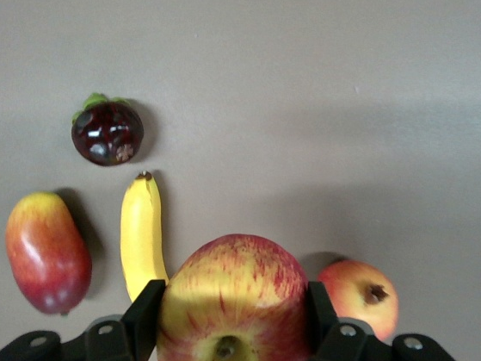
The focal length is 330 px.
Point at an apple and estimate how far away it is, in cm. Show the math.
Position in the image: (232, 308)
Endpoints: (160, 308), (305, 308)
Apparent span = 305 - 160 = 145 px
Physical span ≈ 5.8 cm
Distance = focal length · physical span / apparent span = 330 · 5.8 / 145 = 13.2 cm
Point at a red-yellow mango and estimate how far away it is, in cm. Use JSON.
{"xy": [48, 251], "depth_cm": 30.2}
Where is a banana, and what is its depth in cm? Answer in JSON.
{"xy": [142, 234], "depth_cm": 31.5}
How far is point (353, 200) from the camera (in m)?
0.340
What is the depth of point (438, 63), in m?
0.316
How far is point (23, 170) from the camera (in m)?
0.341
